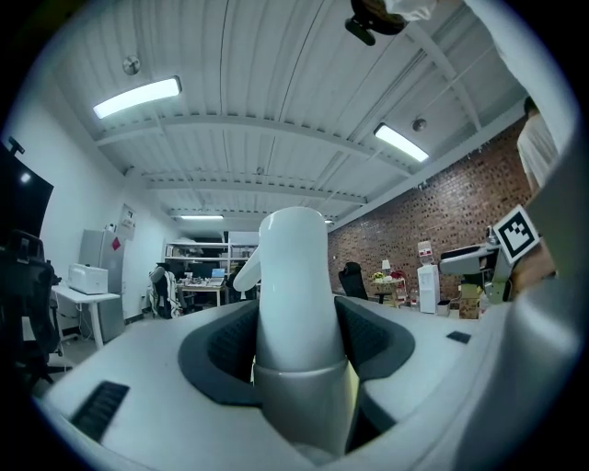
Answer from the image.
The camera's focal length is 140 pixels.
How much distance separates the camera from point (335, 198)?
3.31 m
How far does the camera sit from point (358, 271)?
1.80 m
How far does the camera sit from point (392, 120)?
1.39 m
Find the distance between point (344, 179) and the camera.
2.81 m
What's the depth to point (176, 184)?
2.22 m
Does point (381, 152) or point (308, 128) sit farther from the camera?
Point (381, 152)
I want to know how far point (344, 179) is from point (176, 184).
3.53 m
